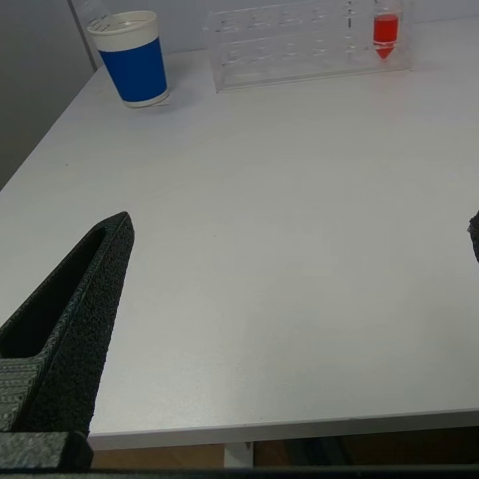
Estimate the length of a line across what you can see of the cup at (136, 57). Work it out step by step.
Real span ≈ 6.7 cm
Edges: (108, 71), (160, 46)
Span in pixels = √((160 - 108)² + (71 - 46)²) = 58 px
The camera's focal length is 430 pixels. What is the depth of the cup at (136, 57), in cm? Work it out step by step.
Distance = focal length · real span / span in pixels = 430 · 6.7 / 58 = 49.7 cm
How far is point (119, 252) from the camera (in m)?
0.111
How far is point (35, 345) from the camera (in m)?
0.081
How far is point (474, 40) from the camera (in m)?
0.564
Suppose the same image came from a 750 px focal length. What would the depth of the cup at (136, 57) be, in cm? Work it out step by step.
Distance = focal length · real span / span in pixels = 750 · 6.7 / 58 = 86.6 cm
